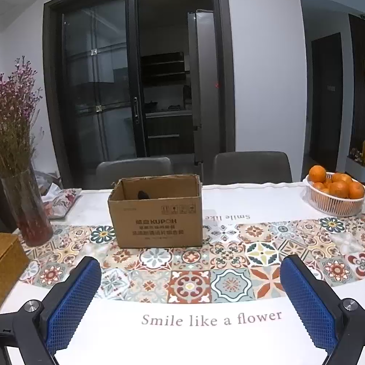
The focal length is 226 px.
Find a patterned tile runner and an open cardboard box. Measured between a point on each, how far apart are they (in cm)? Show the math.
Patterned tile runner: pixel (222, 270), depth ≈ 50.1 cm
Open cardboard box: pixel (157, 222), depth ≈ 54.9 cm
Offset in the image plane ≈ 19.0 cm
Depth offset = 54.9 - 50.1 = 4.8 cm
Distance = sqrt(offset in the image plane^2 + depth offset^2) = sqrt(19.0^2 + 4.8^2) = 19.6 cm
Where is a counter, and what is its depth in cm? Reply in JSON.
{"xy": [186, 361], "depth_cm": 30.3}
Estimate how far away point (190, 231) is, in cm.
56.1
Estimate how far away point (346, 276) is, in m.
0.418
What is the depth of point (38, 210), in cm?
59.2
